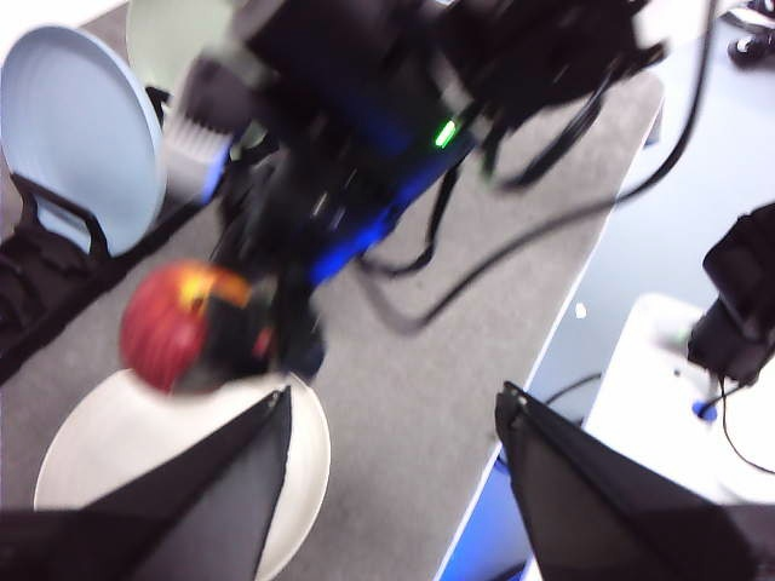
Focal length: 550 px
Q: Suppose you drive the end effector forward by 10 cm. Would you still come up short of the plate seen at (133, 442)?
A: Yes.
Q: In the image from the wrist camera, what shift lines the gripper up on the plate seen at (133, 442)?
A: 19.9 cm left; 18.3 cm down.
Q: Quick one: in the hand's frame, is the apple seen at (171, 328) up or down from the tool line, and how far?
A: 2.5 cm down.
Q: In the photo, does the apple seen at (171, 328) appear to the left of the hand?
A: Yes.
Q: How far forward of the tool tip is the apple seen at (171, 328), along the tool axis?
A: Around 9.8 cm.
